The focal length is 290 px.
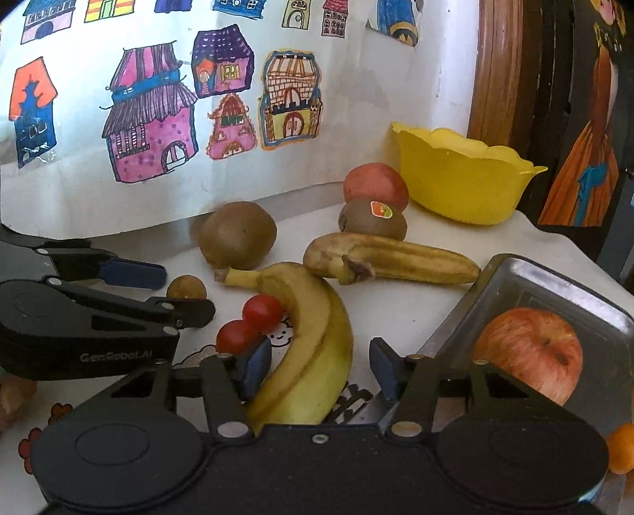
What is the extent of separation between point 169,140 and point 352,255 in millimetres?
172

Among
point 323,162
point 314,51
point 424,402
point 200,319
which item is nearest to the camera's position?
point 424,402

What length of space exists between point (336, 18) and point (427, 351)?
1.114ft

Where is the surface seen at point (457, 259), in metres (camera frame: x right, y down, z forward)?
(0.111, -0.011, 0.220)

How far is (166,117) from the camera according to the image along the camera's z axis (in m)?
0.19

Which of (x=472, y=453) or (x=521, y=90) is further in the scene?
(x=521, y=90)

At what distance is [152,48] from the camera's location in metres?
0.15

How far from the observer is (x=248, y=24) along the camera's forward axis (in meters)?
0.19

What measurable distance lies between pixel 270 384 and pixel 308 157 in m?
0.26

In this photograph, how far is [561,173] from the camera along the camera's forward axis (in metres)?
0.56

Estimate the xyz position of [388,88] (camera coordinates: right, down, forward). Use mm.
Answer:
(96, -257, 347)

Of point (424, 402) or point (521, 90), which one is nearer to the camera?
point (424, 402)

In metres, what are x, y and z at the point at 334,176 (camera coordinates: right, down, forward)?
(0.018, -0.119, 0.352)

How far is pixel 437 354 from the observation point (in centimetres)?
16.1

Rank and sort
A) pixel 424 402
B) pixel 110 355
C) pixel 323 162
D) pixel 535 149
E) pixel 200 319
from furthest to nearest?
pixel 535 149 > pixel 323 162 > pixel 200 319 > pixel 110 355 > pixel 424 402

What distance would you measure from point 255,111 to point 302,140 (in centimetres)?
6.8

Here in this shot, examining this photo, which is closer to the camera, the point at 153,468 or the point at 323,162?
the point at 153,468

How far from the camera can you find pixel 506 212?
0.32m

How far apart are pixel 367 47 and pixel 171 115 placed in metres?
0.25

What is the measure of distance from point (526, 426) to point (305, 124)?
31.0 cm

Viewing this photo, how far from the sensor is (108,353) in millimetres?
86

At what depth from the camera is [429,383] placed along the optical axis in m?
0.08

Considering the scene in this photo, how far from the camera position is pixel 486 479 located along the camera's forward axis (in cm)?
3.7
